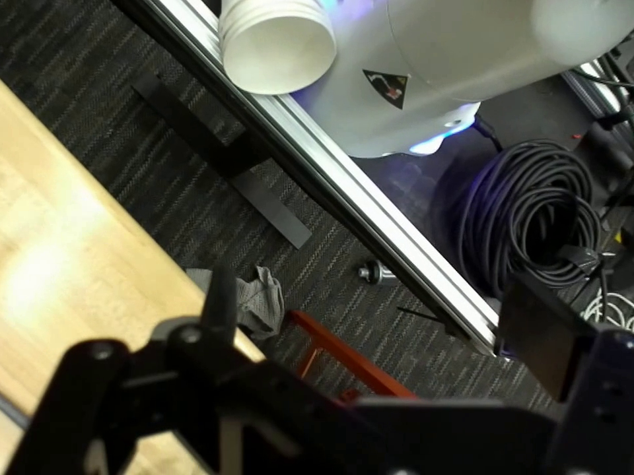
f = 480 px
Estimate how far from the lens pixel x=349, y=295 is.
~125.9 centimeters
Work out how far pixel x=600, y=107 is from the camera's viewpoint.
~52.0 centimeters
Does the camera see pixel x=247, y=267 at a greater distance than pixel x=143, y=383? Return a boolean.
true
